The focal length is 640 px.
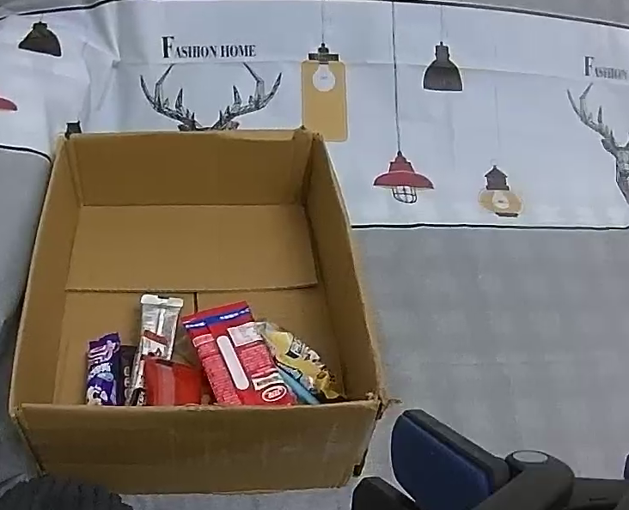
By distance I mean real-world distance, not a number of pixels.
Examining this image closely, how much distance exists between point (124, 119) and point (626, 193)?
72.8cm

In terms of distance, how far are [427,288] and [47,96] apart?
49.3 cm

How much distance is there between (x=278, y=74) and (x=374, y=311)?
34.9 cm

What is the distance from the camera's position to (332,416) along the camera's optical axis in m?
0.478

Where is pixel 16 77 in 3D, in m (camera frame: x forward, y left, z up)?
(0.676, 0.344, 0.213)

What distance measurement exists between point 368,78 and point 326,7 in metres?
0.112

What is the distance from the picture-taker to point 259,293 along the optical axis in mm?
662

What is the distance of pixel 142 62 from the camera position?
798 millimetres

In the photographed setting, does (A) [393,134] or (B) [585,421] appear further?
(A) [393,134]

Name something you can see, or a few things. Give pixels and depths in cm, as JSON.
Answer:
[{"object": "red carton", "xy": [235, 354], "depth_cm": 55.9}, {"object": "box", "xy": [197, 448], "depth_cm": 48.5}, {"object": "bed", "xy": [592, 306], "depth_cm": 73.3}]

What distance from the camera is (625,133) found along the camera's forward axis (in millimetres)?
891

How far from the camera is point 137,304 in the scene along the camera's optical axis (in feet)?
2.072

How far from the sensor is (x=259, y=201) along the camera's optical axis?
29.43 inches

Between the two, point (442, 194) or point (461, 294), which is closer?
point (461, 294)

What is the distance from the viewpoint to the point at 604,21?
2.824 feet

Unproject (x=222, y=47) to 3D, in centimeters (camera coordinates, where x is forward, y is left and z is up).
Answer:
(82.1, 11.7, 27.8)

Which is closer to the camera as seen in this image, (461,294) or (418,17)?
(461,294)

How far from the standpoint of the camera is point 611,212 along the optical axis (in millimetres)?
854
